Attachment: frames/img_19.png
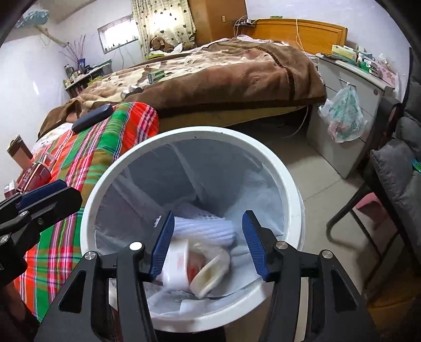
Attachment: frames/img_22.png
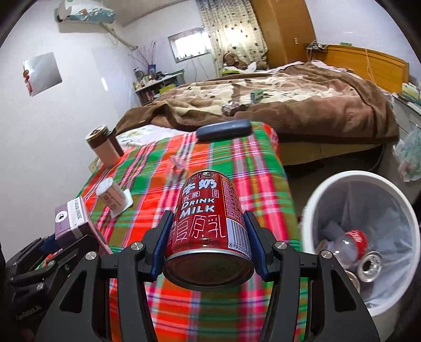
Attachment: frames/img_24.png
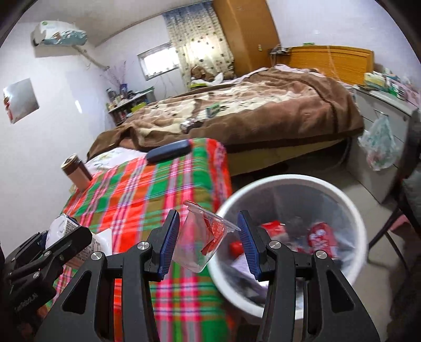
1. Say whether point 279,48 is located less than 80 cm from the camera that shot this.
no
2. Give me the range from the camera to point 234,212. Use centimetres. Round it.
around 27 cm
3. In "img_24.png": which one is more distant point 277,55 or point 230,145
point 277,55
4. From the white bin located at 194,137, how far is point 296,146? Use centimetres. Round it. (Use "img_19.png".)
around 86 cm
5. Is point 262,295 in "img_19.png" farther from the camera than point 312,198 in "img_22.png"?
no
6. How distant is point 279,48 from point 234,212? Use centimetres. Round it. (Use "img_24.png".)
around 212 cm
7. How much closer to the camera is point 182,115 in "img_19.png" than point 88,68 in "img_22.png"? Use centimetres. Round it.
53 cm
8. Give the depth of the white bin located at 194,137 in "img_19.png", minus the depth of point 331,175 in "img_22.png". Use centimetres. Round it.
-55 cm
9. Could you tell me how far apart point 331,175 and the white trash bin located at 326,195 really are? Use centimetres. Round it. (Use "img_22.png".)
around 80 cm
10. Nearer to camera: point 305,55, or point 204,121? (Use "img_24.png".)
point 204,121
